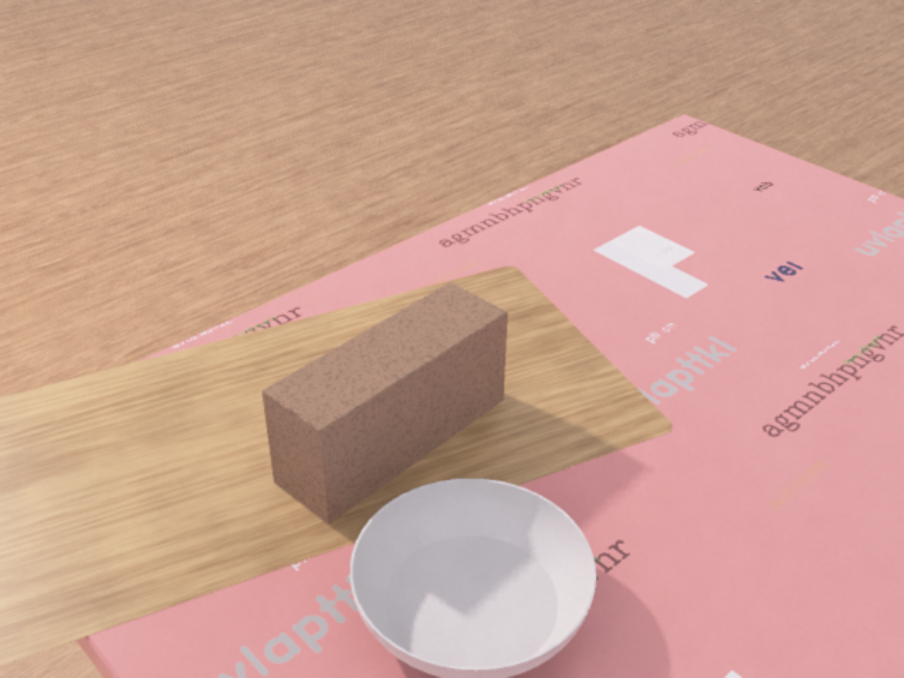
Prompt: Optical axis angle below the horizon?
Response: around 36°

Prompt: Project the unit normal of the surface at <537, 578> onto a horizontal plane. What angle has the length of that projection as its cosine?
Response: around 90°

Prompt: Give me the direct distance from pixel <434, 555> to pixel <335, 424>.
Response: around 10.5 cm

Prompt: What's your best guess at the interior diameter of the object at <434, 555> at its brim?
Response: around 14.1 cm

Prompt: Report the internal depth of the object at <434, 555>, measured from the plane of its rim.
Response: around 3.2 cm

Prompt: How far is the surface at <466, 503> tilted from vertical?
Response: around 30°

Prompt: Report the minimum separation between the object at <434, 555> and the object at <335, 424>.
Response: around 3.9 cm

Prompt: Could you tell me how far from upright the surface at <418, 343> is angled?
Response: around 90°

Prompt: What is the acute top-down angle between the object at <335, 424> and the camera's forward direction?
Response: around 43°

